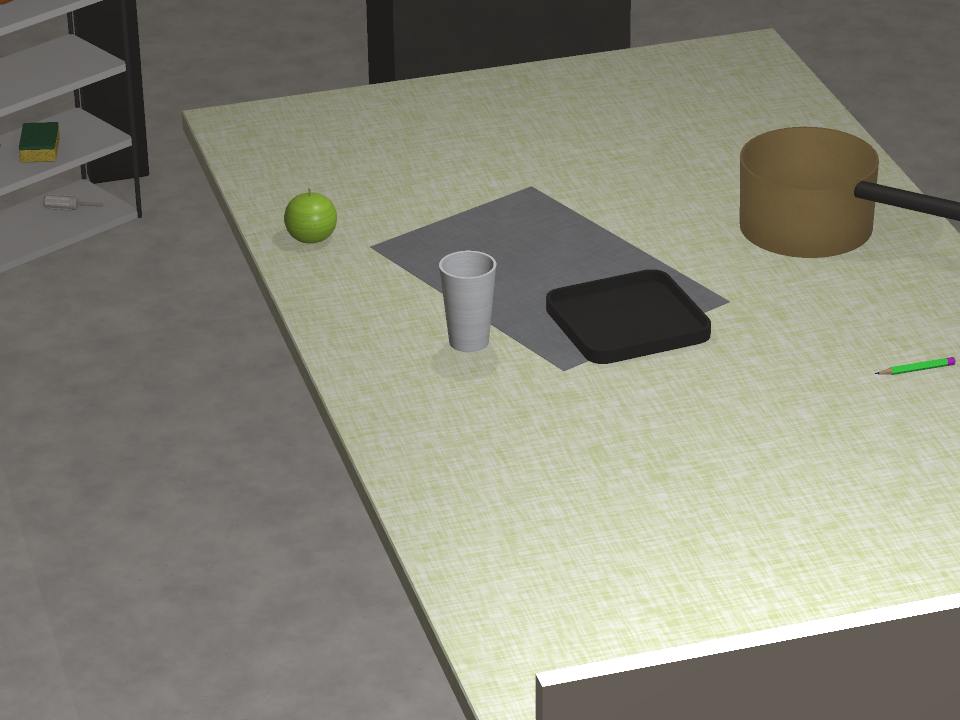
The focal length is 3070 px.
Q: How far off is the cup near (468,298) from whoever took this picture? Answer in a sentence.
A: Its depth is about 3.52 m.
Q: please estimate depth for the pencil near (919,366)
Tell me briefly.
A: Estimated at 3.51 m.
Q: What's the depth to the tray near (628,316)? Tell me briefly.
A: Estimated at 3.62 m.
